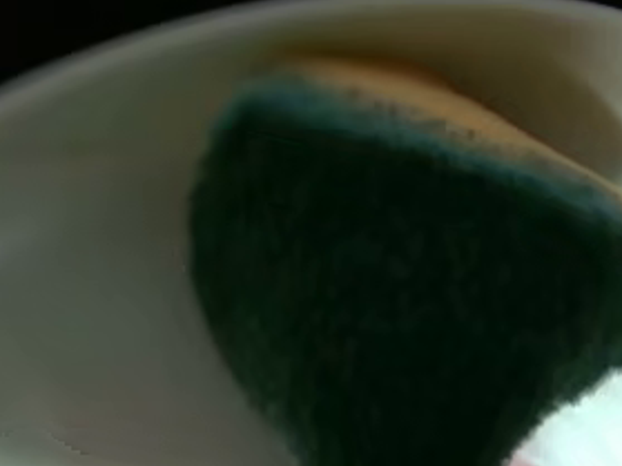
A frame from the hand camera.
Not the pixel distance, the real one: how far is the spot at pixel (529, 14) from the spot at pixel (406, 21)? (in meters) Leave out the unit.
0.016

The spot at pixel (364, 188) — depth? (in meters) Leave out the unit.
0.076

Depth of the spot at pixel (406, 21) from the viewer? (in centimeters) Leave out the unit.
8.8

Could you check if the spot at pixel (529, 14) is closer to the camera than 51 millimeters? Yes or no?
No.

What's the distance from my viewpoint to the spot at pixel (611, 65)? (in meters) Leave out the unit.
0.093

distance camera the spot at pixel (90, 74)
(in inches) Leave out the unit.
3.3

